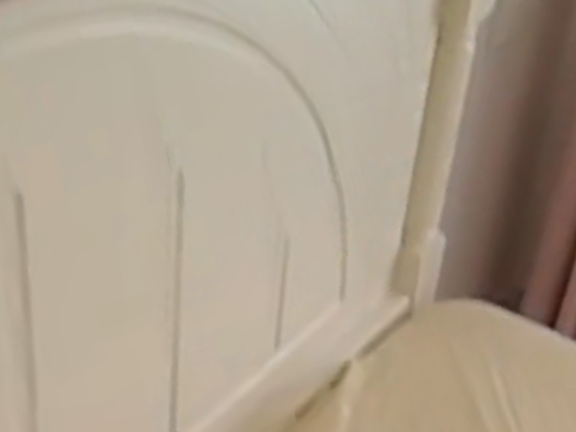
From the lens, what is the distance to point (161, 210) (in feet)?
3.187

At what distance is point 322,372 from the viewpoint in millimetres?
1421

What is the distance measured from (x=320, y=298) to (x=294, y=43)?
0.426 meters

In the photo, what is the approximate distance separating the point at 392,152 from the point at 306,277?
0.211 meters

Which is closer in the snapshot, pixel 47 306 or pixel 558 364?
pixel 47 306

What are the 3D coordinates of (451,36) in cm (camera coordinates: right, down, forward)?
(20.8, -23.0, 139.6)

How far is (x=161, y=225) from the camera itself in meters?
0.979

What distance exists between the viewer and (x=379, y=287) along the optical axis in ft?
5.007

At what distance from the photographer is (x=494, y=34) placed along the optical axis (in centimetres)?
205.1

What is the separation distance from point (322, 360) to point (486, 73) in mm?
874

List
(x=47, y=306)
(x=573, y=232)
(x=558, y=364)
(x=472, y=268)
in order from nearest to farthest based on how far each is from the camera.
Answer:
1. (x=47, y=306)
2. (x=558, y=364)
3. (x=573, y=232)
4. (x=472, y=268)

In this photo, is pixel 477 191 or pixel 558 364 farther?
pixel 477 191

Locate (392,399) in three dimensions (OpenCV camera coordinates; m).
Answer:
(0.133, 0.236, 1.398)

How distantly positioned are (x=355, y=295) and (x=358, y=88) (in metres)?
0.329

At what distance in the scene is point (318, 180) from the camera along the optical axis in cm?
128.1

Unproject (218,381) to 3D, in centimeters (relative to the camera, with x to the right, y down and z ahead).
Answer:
(-7.9, 18.9, 121.7)

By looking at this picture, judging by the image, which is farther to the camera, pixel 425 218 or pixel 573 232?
pixel 573 232

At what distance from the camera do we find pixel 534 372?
147.5 cm

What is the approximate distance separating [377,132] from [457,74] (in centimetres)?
15.6

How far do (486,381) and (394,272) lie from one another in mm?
206

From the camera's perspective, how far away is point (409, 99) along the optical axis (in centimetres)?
139.7

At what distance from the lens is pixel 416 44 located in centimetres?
135.1

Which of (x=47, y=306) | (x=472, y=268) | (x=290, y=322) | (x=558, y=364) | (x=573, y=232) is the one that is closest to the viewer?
(x=47, y=306)
